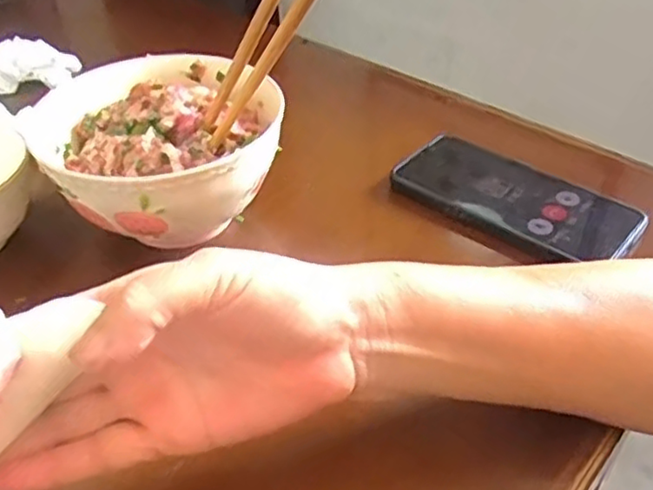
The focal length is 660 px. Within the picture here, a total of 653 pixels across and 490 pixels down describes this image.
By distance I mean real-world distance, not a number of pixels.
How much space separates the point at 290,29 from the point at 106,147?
139 millimetres

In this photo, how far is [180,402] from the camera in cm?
26.7

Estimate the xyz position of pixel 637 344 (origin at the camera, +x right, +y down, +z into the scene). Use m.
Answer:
(0.138, 0.044, 0.286)

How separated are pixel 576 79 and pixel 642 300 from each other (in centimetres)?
105.7

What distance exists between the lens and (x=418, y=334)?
27.8 cm

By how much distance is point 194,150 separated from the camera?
0.398 m

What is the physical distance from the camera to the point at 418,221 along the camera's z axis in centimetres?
45.5

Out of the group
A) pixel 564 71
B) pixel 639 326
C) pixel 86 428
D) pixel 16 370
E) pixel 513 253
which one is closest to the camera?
pixel 16 370

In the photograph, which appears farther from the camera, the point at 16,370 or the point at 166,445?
the point at 166,445

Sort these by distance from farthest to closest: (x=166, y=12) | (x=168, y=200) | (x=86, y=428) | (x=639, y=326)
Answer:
1. (x=166, y=12)
2. (x=168, y=200)
3. (x=639, y=326)
4. (x=86, y=428)

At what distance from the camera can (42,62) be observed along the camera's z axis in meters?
0.620

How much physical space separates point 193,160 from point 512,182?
0.214 meters

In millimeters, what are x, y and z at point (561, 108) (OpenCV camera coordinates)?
(491, -286, 1353)

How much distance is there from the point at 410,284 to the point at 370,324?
0.084ft

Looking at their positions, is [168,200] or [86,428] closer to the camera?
[86,428]

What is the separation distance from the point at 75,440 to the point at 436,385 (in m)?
0.150

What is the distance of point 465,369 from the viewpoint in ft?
0.937

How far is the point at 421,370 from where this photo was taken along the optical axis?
0.282 metres

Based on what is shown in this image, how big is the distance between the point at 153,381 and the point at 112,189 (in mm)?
132

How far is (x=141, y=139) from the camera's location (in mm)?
402

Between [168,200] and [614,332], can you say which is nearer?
[614,332]

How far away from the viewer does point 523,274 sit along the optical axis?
0.983 ft

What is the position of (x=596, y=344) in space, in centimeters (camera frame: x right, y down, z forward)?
(12.0, 4.4, 28.6)
